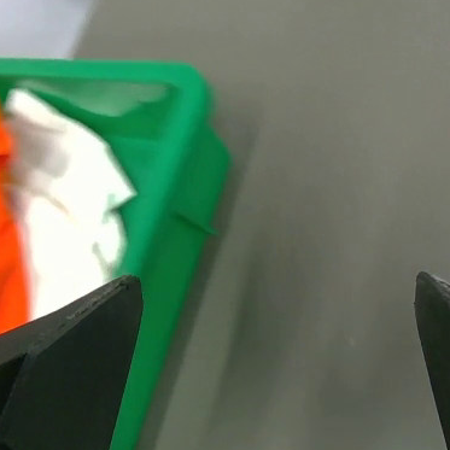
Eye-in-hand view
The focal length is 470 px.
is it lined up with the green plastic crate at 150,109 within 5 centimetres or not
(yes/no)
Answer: No.
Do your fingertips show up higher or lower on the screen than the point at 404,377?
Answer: Higher.
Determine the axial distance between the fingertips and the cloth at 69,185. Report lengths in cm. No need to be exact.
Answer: 11
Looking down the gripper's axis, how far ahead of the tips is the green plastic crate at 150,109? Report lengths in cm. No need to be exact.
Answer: 12
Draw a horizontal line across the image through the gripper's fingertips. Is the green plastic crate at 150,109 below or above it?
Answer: Above.
